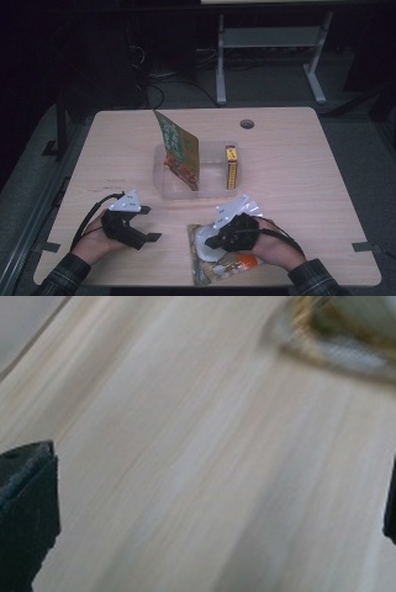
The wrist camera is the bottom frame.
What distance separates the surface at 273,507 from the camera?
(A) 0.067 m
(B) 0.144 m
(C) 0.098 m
B
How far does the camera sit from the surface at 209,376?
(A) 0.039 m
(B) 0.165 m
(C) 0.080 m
B
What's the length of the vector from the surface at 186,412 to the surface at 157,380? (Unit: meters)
0.017 m
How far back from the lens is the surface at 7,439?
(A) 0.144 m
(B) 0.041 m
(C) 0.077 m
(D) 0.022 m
A
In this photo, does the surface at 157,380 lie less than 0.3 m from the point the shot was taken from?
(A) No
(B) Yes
B
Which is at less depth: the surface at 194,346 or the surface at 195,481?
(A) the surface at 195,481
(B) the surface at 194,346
A
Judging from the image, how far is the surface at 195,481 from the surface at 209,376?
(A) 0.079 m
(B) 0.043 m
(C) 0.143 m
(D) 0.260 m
B
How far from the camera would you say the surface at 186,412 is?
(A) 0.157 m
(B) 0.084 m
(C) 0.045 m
A
